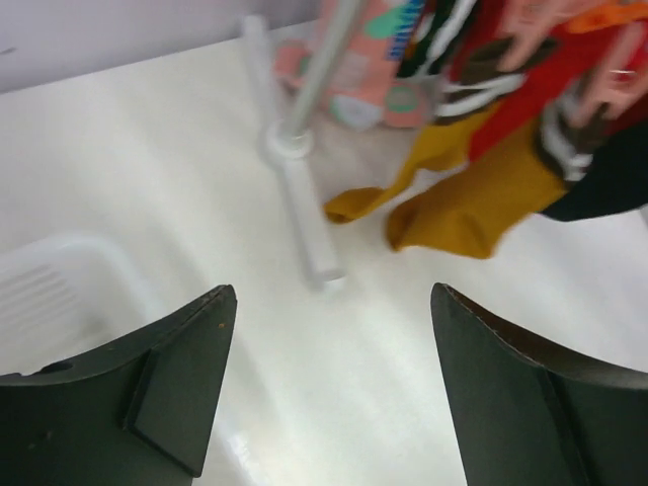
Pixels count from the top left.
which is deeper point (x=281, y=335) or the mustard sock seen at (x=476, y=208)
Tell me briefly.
Point (x=281, y=335) is deeper.
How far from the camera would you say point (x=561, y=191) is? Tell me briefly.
Approximately 26.1 centimeters.
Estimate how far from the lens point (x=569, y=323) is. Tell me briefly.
Depth: 55.0 centimeters.
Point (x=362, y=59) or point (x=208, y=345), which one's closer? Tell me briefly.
It's point (x=208, y=345).
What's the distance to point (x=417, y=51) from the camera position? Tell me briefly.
Approximately 42.9 centimeters.
